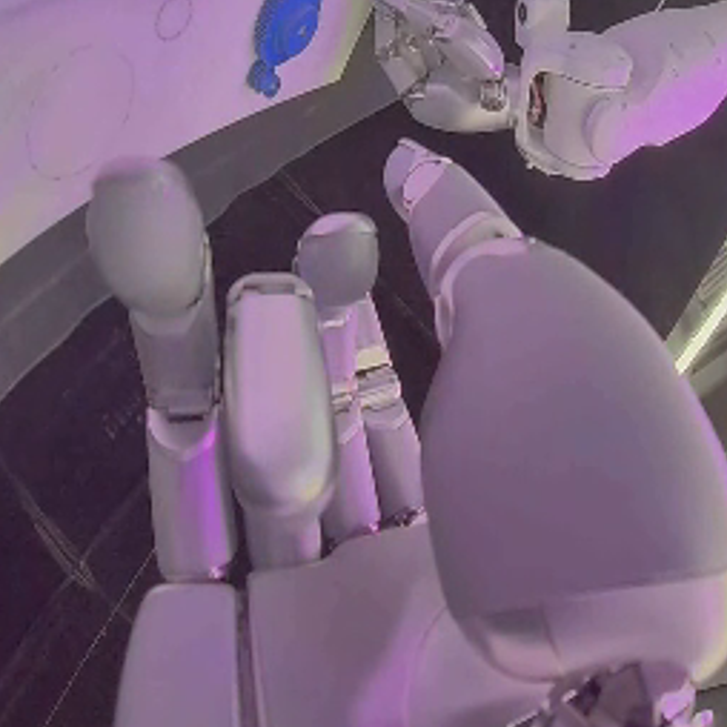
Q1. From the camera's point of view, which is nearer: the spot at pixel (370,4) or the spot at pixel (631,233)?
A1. the spot at pixel (370,4)

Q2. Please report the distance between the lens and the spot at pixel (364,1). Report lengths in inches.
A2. 12.3 inches

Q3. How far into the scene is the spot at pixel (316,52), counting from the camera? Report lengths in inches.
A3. 12.4 inches

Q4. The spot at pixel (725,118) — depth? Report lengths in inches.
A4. 28.5 inches

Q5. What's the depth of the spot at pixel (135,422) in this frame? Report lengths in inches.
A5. 26.9 inches

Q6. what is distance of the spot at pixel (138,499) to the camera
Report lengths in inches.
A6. 25.5 inches

